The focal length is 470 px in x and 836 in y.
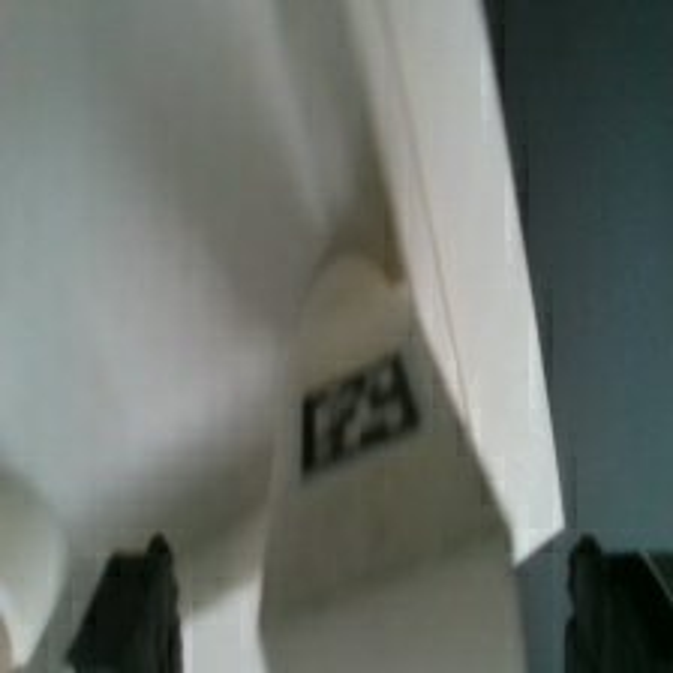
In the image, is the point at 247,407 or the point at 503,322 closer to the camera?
the point at 503,322

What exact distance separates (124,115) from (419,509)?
0.360 feet

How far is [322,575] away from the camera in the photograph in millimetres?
69

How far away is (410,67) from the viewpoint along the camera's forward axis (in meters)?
0.114

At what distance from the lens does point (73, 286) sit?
142 mm

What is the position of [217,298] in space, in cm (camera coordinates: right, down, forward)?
(-3.8, -0.6, 14.6)

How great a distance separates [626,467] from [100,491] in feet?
0.591

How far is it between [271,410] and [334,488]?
0.078 metres

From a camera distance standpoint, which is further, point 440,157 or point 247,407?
point 247,407

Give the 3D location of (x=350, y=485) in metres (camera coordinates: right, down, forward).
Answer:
(0.001, 0.014, 0.078)

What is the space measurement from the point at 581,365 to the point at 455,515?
0.117 m

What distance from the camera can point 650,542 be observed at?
17.6 cm

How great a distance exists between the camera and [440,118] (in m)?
0.116

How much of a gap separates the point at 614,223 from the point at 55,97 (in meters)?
0.171

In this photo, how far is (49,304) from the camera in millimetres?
142

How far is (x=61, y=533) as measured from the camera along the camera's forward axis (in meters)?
0.155

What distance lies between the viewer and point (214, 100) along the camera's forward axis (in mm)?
136

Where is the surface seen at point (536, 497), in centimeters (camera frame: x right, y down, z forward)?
(5.6, 2.7, 13.6)

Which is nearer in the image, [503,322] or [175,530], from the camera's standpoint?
[503,322]

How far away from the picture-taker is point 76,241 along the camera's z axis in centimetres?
14.0

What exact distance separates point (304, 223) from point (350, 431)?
66 mm
